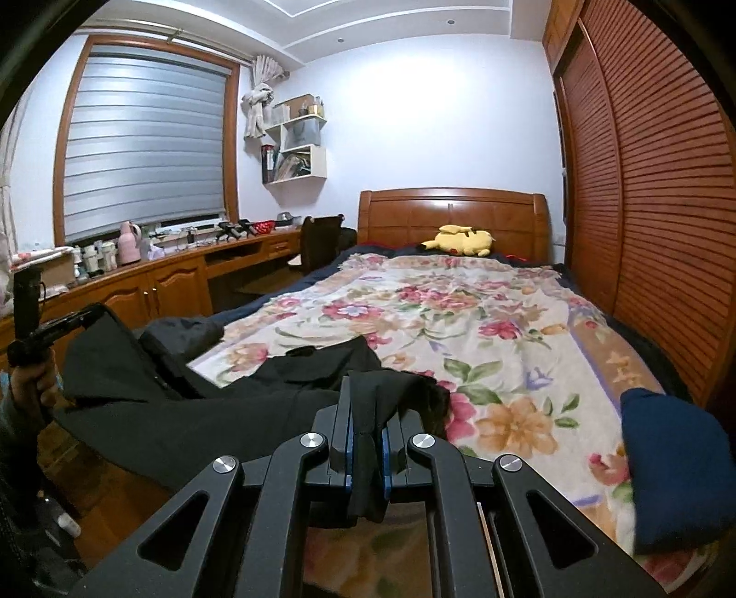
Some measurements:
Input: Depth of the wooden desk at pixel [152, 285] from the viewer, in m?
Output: approx. 1.15 m
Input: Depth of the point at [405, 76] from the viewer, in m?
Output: approx. 1.69 m
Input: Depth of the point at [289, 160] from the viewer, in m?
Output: approx. 2.11 m
